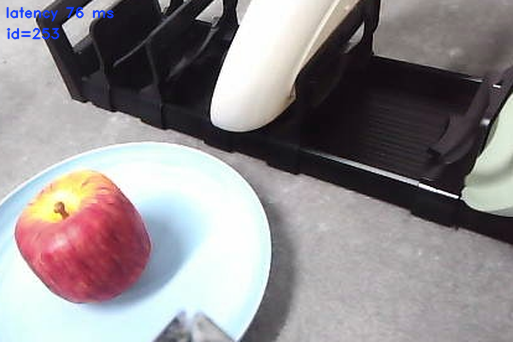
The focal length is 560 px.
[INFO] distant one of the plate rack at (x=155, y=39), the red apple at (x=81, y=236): the plate rack
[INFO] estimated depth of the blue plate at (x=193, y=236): 0.35m
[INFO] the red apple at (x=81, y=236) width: 0.06m
